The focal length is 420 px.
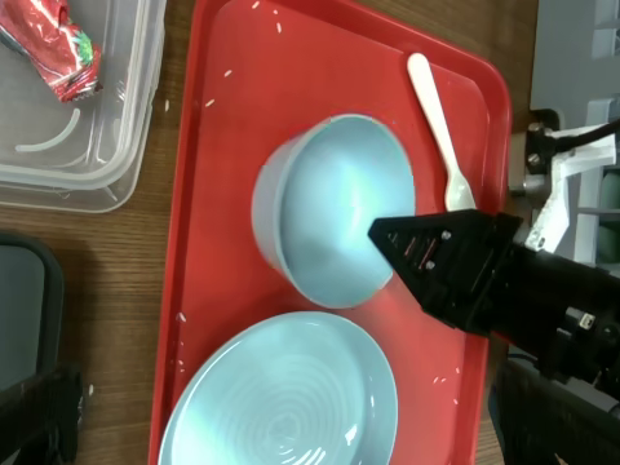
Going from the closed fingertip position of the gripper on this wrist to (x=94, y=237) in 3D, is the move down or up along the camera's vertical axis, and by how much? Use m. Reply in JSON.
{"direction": "up", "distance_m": 0.031}

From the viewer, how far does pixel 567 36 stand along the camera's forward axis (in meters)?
0.408

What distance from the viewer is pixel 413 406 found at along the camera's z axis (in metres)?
0.370

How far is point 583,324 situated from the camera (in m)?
0.204

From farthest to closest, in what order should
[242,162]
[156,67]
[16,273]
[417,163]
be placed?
[417,163]
[242,162]
[156,67]
[16,273]

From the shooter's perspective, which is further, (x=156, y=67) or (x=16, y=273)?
(x=156, y=67)

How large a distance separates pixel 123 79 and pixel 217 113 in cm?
5.9

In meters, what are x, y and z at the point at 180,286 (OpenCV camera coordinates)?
(-0.082, 0.034, 0.260)

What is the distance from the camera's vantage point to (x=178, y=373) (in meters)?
0.263

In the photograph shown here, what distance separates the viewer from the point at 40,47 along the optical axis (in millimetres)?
198

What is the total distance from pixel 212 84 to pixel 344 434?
0.275 metres

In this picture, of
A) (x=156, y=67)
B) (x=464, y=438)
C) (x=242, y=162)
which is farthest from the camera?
(x=464, y=438)

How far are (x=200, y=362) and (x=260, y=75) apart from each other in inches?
7.67

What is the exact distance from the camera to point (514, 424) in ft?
0.286

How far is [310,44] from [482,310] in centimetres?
21.1

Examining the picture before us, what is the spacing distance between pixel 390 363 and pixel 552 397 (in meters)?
0.290

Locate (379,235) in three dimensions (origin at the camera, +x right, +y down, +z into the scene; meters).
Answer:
(0.046, 0.002, 0.287)

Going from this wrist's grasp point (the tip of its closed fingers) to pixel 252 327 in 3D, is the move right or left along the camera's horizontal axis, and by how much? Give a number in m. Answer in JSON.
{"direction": "left", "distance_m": 0.032}

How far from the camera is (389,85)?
1.107ft

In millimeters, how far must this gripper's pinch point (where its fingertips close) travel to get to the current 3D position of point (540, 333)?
174

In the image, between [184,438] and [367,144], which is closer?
[184,438]

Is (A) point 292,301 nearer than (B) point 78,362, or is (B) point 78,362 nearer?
(B) point 78,362

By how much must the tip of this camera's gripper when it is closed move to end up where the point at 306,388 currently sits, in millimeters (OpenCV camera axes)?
(3, 81, 213)

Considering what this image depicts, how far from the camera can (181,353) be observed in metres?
0.263

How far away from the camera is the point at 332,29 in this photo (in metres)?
0.308

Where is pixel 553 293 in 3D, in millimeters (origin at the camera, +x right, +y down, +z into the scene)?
(122, 31, 216)

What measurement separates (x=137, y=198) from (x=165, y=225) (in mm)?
24
